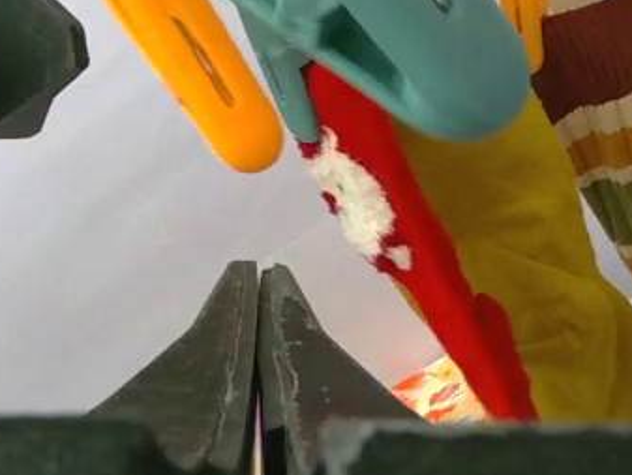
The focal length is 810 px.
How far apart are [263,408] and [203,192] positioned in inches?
24.81

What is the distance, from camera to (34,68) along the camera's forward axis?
229 millimetres

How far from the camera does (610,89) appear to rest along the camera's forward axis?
29.0cm

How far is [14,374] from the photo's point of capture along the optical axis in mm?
717

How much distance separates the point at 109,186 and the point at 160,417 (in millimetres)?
635

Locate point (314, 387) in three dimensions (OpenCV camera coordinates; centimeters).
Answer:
(0.0, 1.6, 8.9)

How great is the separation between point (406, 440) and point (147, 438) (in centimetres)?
1.2

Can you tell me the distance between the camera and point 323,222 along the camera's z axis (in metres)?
0.74

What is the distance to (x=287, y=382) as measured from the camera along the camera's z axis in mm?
91

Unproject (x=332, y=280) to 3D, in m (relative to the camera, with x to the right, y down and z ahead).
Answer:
(0.014, 0.039, 0.755)

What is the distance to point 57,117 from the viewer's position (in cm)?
66.4

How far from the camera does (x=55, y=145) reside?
670 mm

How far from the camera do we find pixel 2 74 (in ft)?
0.79

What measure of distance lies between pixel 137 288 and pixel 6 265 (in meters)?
0.12

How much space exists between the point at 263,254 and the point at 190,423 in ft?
2.16

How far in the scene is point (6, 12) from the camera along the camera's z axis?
235 mm

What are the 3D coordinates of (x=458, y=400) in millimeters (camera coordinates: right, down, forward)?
(120, 138, 713)
